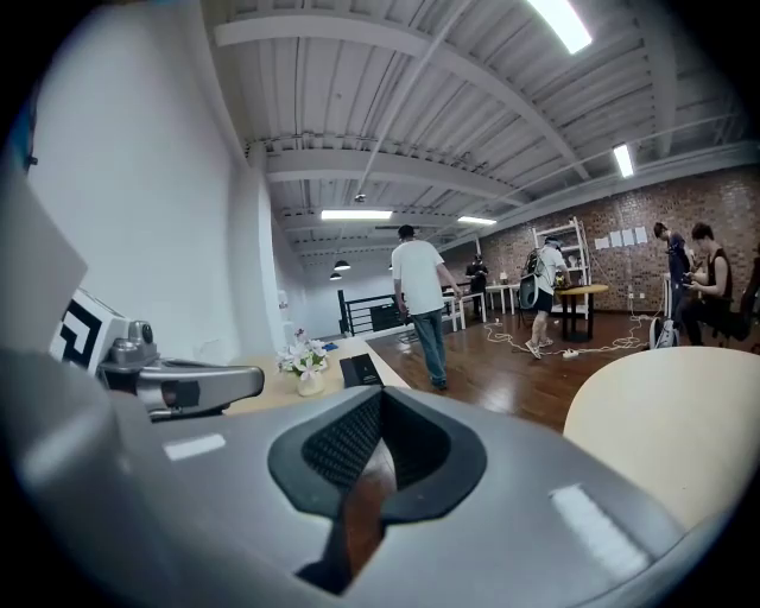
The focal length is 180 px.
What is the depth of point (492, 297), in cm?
507.4
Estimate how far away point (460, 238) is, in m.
5.352
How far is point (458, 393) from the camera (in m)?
1.573
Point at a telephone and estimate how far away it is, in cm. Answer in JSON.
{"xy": [359, 369], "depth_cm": 59.6}
